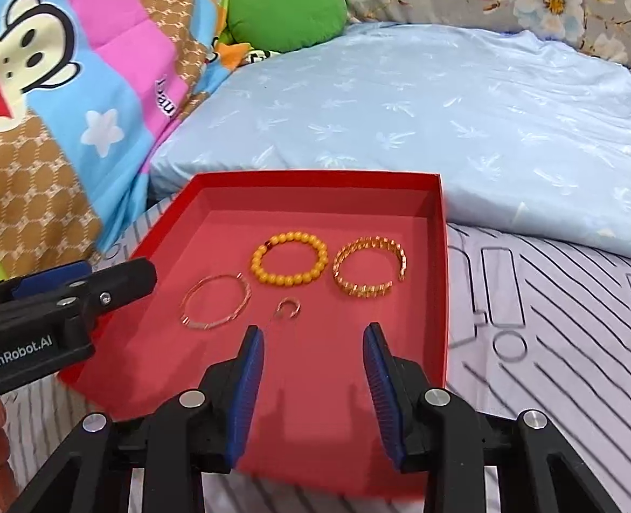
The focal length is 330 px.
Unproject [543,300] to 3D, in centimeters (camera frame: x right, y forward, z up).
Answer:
(17.5, 21.2, -3.4)

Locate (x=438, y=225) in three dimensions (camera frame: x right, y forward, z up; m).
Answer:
(0.092, 0.237, 0.023)

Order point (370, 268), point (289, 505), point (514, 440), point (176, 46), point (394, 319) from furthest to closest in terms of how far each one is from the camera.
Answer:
point (176, 46) > point (370, 268) > point (394, 319) > point (289, 505) > point (514, 440)

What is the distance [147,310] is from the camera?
0.266 metres

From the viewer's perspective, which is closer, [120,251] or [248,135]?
[120,251]

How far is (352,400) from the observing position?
19.1cm

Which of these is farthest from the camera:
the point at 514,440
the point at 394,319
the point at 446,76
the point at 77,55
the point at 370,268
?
the point at 446,76

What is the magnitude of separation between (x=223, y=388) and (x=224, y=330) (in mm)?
165

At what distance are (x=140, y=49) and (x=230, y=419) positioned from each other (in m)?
0.523

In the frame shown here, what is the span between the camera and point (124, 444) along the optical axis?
0.210 ft

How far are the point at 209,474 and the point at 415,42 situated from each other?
89.1 cm

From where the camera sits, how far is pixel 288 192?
0.311m

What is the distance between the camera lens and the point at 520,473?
0.174 feet

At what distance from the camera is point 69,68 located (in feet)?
0.972

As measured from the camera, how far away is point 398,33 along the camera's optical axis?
73.3cm

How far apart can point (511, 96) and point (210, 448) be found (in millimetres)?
547

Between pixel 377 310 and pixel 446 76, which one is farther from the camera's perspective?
pixel 446 76

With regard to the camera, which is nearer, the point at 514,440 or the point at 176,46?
the point at 514,440

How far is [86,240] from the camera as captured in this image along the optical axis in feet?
1.070

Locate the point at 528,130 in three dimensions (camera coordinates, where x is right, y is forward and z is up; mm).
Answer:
(262, 329, 154)

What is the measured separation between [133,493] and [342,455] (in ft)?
0.472

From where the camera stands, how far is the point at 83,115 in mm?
305

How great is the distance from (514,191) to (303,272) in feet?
0.668
